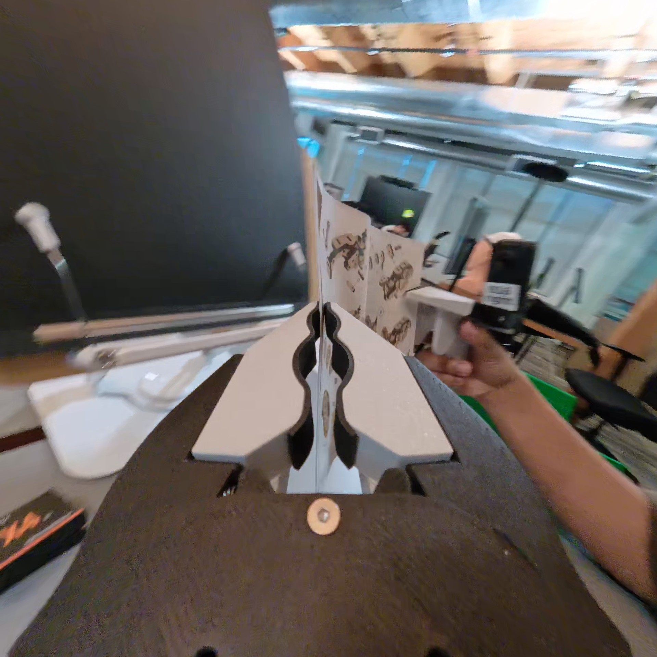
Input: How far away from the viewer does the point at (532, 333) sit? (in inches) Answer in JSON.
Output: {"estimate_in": 59.4}
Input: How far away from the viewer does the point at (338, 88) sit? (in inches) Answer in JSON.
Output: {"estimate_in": 194.1}
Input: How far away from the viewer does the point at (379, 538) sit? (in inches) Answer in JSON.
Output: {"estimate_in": 1.9}
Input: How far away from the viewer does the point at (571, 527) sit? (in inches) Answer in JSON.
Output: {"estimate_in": 13.3}
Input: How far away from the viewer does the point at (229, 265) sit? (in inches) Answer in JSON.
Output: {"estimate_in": 10.3}
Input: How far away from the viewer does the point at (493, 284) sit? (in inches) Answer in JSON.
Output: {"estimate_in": 12.9}
